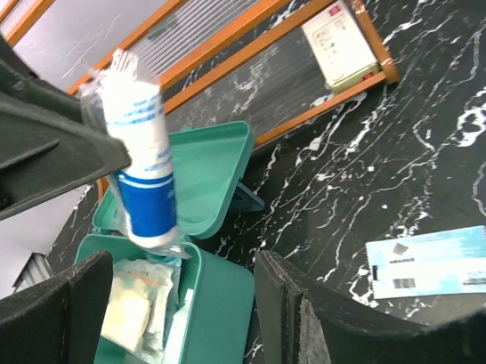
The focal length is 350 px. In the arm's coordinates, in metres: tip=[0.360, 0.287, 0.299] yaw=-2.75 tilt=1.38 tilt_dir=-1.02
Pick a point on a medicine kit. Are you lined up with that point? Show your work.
Medicine kit: at (219, 338)
Where the gripper would land if lowered straight down: (358, 327)
Gap right in the image ≈ -0.125 m
Gap up in the image ≈ -0.006 m
Image right, in the arm's axes = (cos(yaw), sin(yaw)) = (cos(-2.75), sin(-2.75)) = (-0.924, -0.382)
Image up, in the arm's axes = (-sin(yaw), cos(yaw)) = (0.382, -0.924)
Move = gap right × image right + gap up × image up = -0.125 × (-0.924, -0.382) + (-0.006) × (0.382, -0.924) = (0.113, 0.053) m
Target = tip + move = (0.360, 0.287) + (0.113, 0.053) = (0.473, 0.340) m
Distance to move = √(0.113² + 0.053²) = 0.125 m
Lined up (within 0.02 m)? 0.125 ≥ 0.02, so no
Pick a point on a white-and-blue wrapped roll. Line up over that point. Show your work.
White-and-blue wrapped roll: at (139, 169)
Where the gripper would land if lowered straight down: (358, 327)
Gap right in the image ≈ -0.016 m
Gap up in the image ≈ 0.043 m
Image right, in the arm's axes = (cos(yaw), sin(yaw)) = (cos(-2.75), sin(-2.75)) = (-0.924, -0.382)
Image up, in the arm's axes = (-sin(yaw), cos(yaw)) = (0.382, -0.924)
Move = gap right × image right + gap up × image up = -0.016 × (-0.924, -0.382) + 0.043 × (0.382, -0.924) = (0.031, -0.034) m
Target = tip + move = (0.360, 0.287) + (0.031, -0.034) = (0.391, 0.253) m
Distance to move = √(0.031² + (-0.034)²) = 0.046 m
Lined up before moving (within 0.02 m)? 0.046 ≥ 0.02, so no
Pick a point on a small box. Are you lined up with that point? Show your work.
Small box: at (339, 40)
Where the gripper would land if lowered straight down: (358, 327)
Gap right in the image ≈ 0.057 m (measured parallel to the ground, though from here the point appears left of the landing spot)
Gap up in the image ≈ 0.323 m
Image right, in the arm's axes = (cos(yaw), sin(yaw)) = (cos(-2.75), sin(-2.75)) = (-0.924, -0.382)
Image up, in the arm's axes = (-sin(yaw), cos(yaw)) = (0.382, -0.924)
Move = gap right × image right + gap up × image up = 0.057 × (-0.924, -0.382) + 0.323 × (0.382, -0.924) = (0.071, -0.320) m
Target = tip + move = (0.360, 0.287) + (0.071, -0.320) = (0.431, -0.033) m
Distance to move = √(0.071² + (-0.320)²) = 0.328 m
Lined up (within 0.02 m)? 0.328 ≥ 0.02, so no
